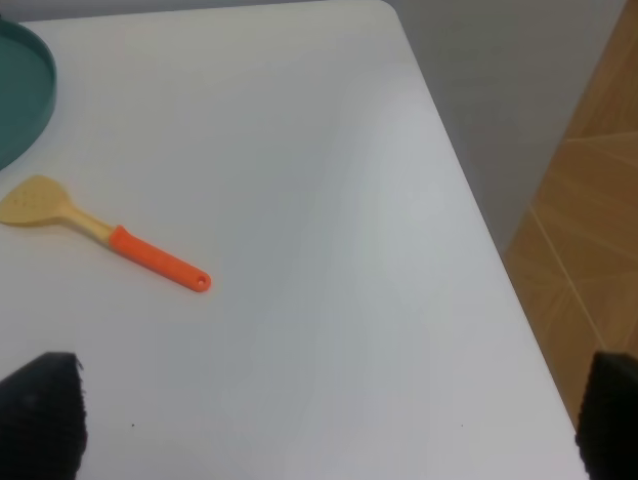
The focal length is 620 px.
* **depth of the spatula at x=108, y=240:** 44.8 centimetres
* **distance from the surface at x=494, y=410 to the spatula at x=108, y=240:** 28.6 centimetres
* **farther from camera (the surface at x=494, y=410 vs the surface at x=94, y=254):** the surface at x=94, y=254
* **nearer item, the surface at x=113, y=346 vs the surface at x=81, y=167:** the surface at x=113, y=346
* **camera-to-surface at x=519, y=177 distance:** 110.6 centimetres
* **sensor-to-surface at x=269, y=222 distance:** 47.8 centimetres
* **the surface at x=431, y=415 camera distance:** 38.4 centimetres
